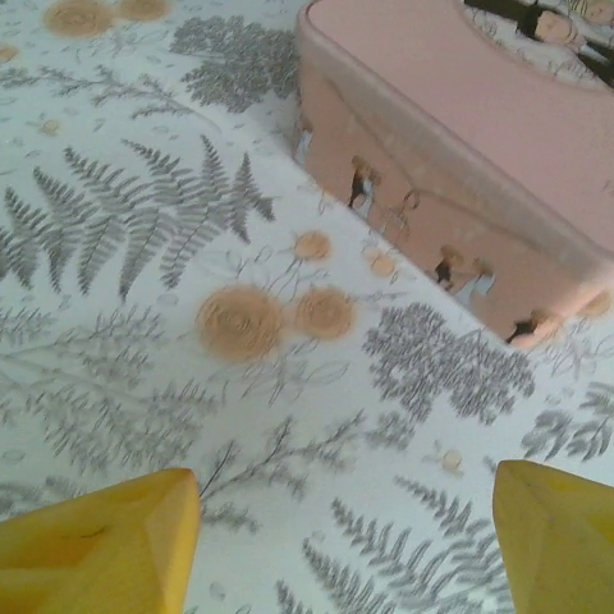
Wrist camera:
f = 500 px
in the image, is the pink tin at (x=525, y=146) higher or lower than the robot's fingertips higher
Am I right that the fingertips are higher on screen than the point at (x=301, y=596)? yes
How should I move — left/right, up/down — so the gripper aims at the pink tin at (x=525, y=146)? 7.3 cm right, 4.3 cm up
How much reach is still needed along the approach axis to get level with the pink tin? around 13.6 cm
